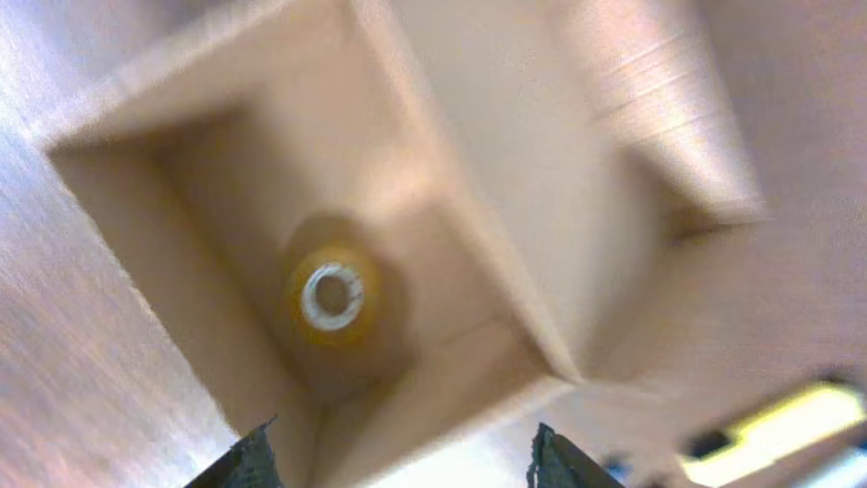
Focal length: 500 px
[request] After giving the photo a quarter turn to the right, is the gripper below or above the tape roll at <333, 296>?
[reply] below
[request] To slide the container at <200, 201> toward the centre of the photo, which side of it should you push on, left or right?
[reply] left
